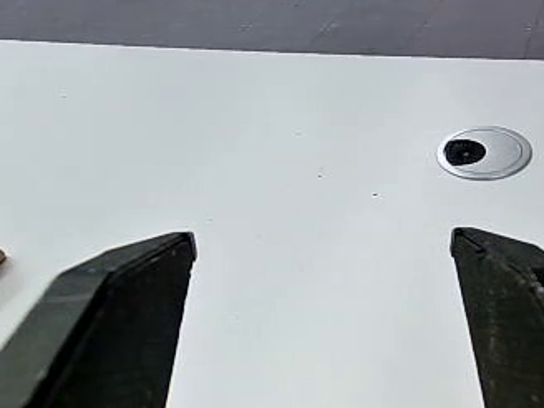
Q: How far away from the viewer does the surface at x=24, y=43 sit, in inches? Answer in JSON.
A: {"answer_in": 28.7}
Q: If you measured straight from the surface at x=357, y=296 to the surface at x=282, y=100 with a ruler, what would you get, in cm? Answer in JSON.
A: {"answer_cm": 22.8}
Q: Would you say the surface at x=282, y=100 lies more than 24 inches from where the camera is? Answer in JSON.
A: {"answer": false}
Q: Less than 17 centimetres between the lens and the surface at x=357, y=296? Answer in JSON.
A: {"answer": false}
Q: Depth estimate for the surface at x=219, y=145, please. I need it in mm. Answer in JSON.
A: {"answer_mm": 402}
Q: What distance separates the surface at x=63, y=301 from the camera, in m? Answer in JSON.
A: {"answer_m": 0.070}
